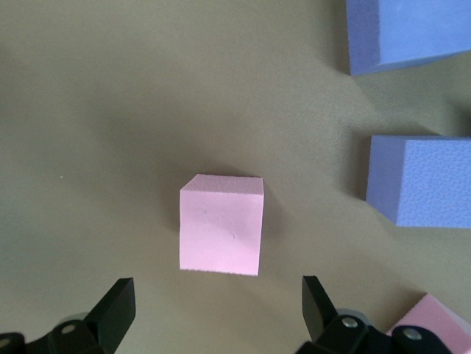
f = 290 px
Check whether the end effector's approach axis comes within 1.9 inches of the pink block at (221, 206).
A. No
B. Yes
B
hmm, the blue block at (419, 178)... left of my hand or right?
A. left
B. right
B
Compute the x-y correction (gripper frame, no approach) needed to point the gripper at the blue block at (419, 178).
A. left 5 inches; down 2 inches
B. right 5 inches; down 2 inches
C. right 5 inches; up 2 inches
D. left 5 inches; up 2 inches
C
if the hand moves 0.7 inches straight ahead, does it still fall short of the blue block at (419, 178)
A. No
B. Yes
B
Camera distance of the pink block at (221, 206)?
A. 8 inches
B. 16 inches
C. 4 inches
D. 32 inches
A
